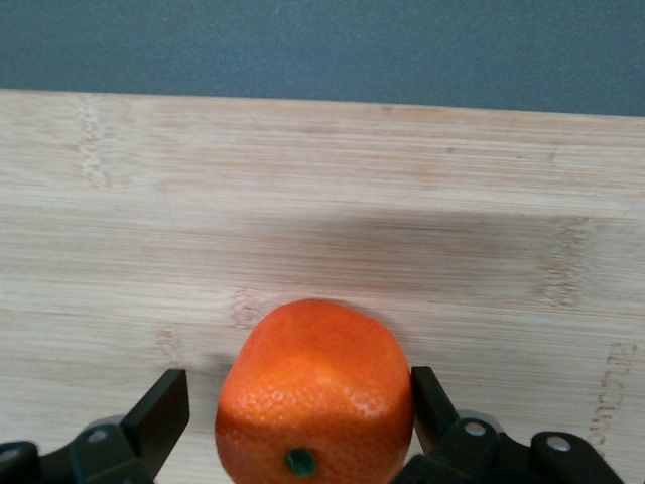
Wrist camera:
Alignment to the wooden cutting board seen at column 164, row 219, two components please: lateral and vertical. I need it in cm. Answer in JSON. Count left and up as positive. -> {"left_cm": 5.3, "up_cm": 7.4}
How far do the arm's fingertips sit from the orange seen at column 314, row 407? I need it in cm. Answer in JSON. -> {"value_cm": 5.1}
